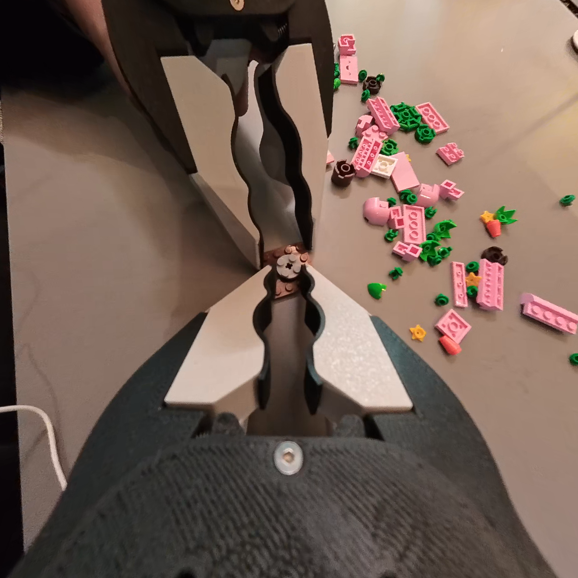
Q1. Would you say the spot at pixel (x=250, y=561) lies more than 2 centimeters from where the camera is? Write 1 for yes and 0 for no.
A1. 1

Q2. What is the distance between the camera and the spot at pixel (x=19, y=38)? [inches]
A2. around 7.0 inches

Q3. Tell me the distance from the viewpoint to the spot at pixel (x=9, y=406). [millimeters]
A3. around 122 millimeters

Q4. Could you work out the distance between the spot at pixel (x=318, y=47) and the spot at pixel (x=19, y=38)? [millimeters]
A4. around 228 millimeters

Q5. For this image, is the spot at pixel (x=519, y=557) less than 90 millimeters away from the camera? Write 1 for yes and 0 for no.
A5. 1

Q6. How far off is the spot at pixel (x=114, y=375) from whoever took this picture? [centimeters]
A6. around 13.6 centimeters

